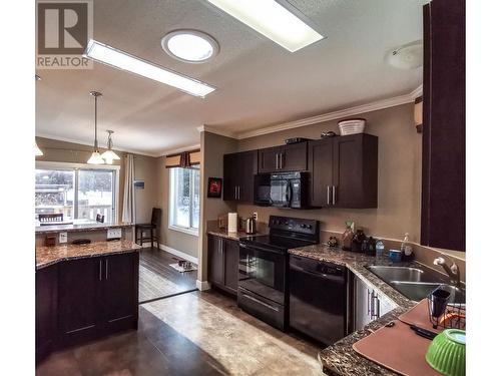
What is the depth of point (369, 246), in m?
2.920
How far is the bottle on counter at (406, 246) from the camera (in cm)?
264.5
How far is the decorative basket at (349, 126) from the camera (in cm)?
298.4
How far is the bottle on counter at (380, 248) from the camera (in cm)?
287.9
